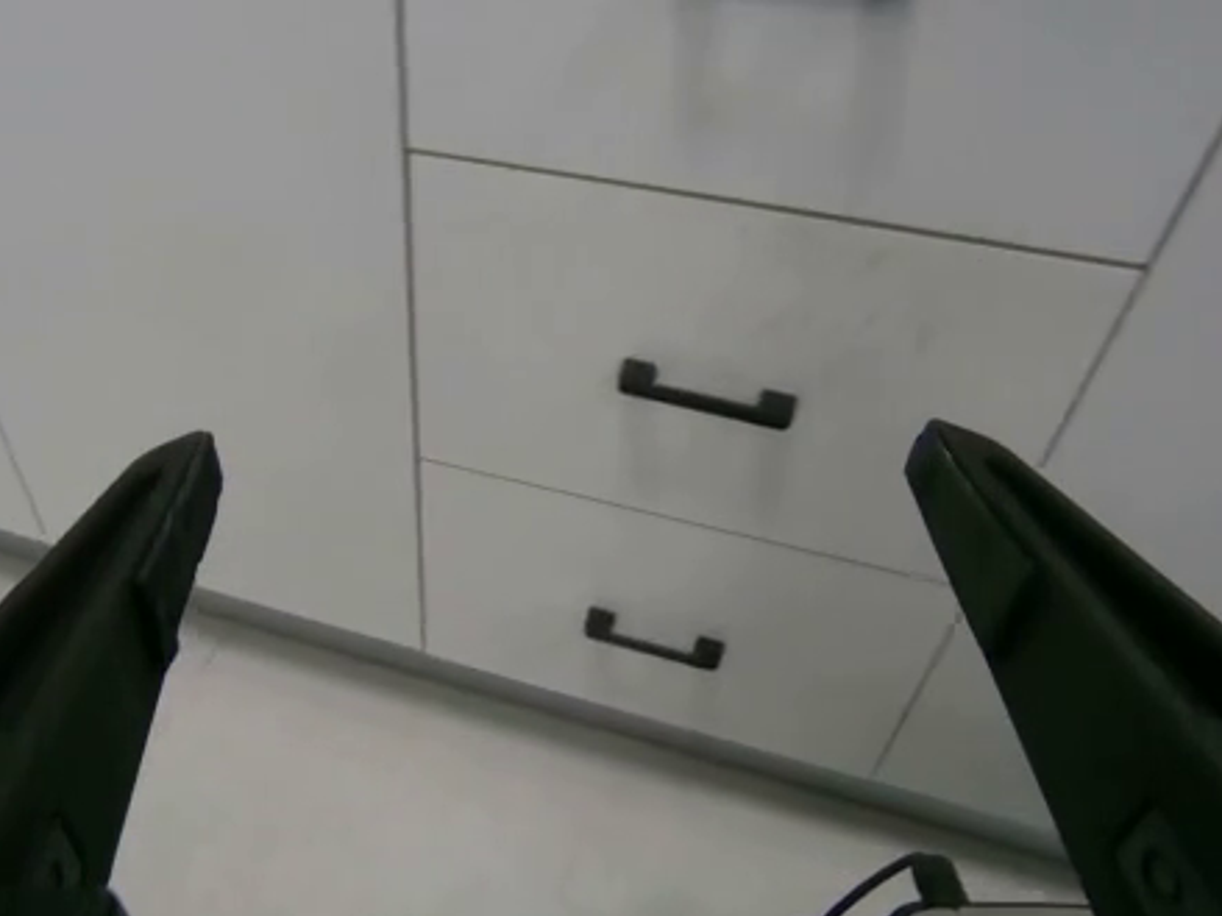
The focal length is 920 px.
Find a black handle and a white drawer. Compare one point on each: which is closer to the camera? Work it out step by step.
Black handle: at (772, 413), depth ≈ 51.7 cm
White drawer: at (1006, 121), depth ≈ 40.7 cm
Compare the depths: 40.7 < 51.7
Closer: white drawer
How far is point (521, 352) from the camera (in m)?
0.558
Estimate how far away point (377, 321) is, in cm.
57.3
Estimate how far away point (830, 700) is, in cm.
65.4
